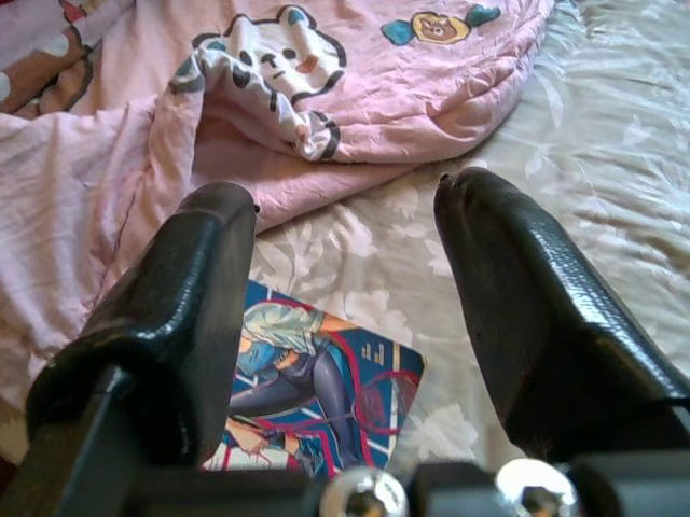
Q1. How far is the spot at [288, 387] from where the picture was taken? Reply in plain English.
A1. Looking through the camera, the spot at [288, 387] is about 0.329 m away.

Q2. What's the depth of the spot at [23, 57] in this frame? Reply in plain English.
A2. The z-distance from the camera to the spot at [23, 57] is 0.514 m.

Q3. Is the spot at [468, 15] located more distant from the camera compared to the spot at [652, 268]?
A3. Yes.

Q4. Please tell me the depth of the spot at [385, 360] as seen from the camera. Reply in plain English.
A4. The estimated depth of the spot at [385, 360] from the camera is 0.327 m.

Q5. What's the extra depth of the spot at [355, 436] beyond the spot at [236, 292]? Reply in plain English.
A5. The distance from the camera to the spot at [355, 436] exceeds that to the spot at [236, 292] by 0.226 m.

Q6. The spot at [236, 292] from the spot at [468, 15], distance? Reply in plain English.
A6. The spot at [236, 292] and the spot at [468, 15] are 0.592 m apart.

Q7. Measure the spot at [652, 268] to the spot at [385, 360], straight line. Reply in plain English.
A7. The spot at [652, 268] and the spot at [385, 360] sit about 0.254 m from each other.

